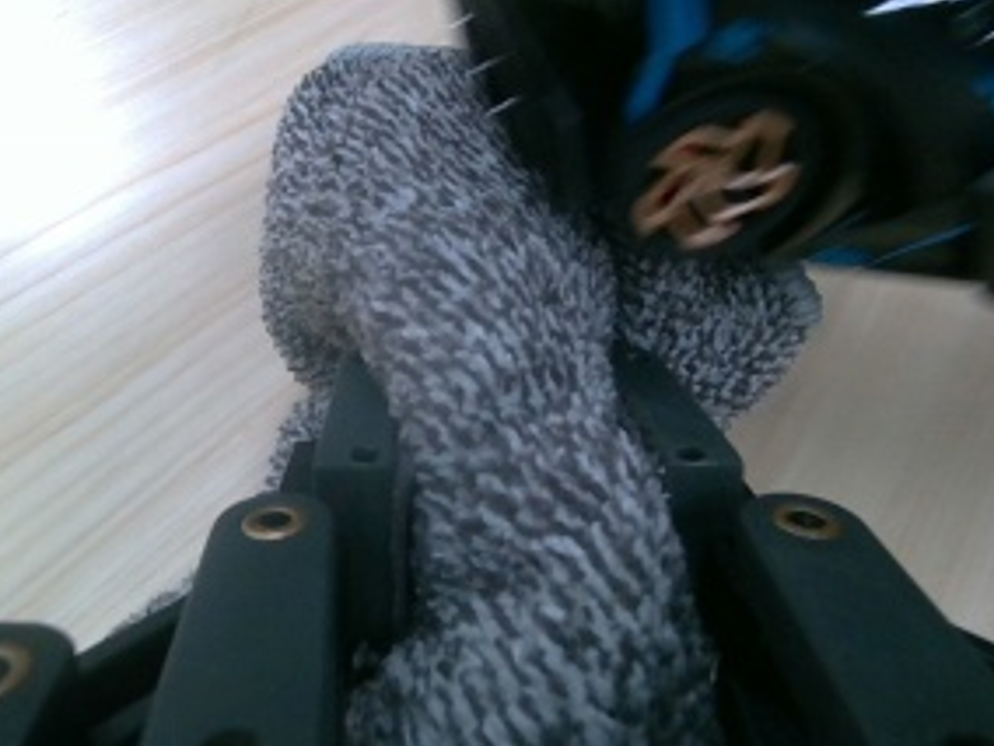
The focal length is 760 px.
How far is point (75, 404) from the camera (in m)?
0.173
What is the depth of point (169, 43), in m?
0.252
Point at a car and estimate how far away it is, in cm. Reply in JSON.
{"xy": [869, 99], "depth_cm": 8.3}
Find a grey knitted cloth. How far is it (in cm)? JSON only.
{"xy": [432, 274], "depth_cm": 7.9}
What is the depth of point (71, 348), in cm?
18.2
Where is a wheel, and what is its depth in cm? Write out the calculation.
Pixel: (747, 159)
Endpoints: (739, 249), (746, 78)
Size in the image = √((746 − 739)² + (249 − 78)²) = 171 px
True size ≈ 2.0 cm
Distance = focal length × true size ÷ size in the image = 760 × 2.0 ÷ 171 = 8.9 cm
